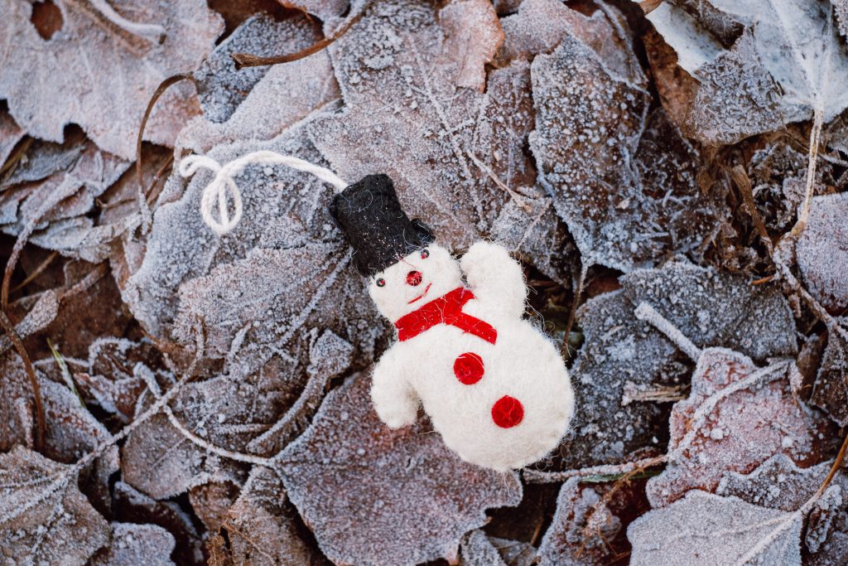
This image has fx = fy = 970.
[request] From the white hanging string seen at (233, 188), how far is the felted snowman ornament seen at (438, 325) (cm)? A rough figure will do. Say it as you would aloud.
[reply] Eight centimetres.
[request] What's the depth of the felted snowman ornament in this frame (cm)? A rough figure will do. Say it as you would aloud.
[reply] Thirty centimetres.
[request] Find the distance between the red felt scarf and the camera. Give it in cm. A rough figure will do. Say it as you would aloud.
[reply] Thirty centimetres.
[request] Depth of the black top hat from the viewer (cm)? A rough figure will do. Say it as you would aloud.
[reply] Thirty-one centimetres.
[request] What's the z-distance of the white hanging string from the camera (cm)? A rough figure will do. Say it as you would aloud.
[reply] Thirty-two centimetres.
